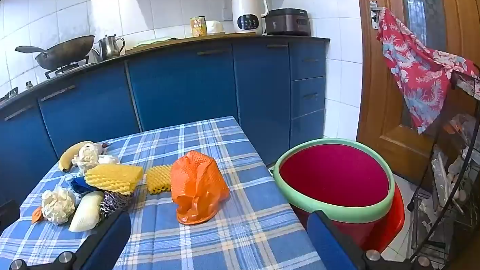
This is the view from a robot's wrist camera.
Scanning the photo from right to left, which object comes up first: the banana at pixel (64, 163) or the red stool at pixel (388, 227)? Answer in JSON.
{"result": "the red stool"}
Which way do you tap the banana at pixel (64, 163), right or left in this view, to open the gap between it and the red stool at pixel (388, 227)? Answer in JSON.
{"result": "left"}
